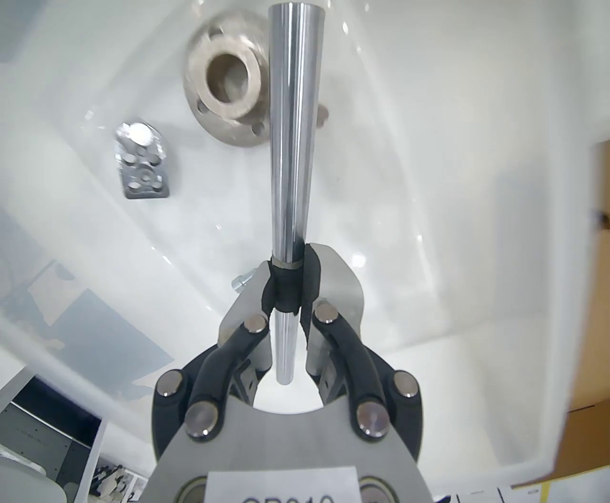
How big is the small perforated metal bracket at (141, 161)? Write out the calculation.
True size ≈ 4.4 cm
Opposite edges: (138, 121), (145, 198)
Size in the image = √((145 - 138)² + (198 - 121)²) = 77 px
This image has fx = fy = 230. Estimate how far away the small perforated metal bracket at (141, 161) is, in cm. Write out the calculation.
Distance = focal length · true size / size in the image = 230 · 4.4 / 77 = 13.1 cm
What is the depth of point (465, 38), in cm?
9.5
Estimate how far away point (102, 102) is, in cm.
12.5
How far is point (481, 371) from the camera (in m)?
0.212
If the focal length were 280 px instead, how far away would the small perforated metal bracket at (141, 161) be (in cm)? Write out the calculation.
Distance = focal length · true size / size in the image = 280 · 4.4 / 77 = 16.0 cm
